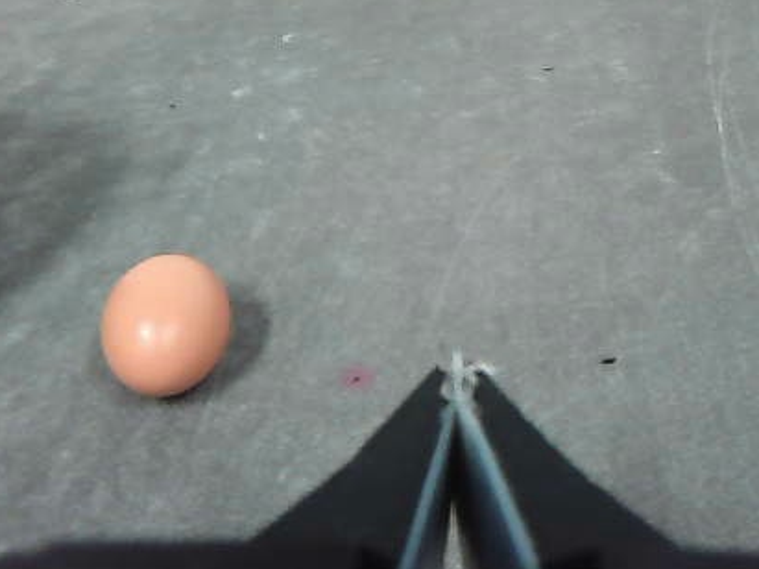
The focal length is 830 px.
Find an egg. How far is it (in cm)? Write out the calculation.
Position in the image: (165, 314)
Edges: (116, 374), (215, 274)
Span in the image = √((215 − 116)² + (374 − 274)²) = 141 px
Actual span ≈ 4.8 cm
Depth = focal length × actual span ÷ span in the image = 830 × 4.8 ÷ 141 = 28.3 cm
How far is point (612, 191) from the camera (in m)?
0.378
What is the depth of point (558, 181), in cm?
38.8
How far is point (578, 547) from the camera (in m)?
0.079
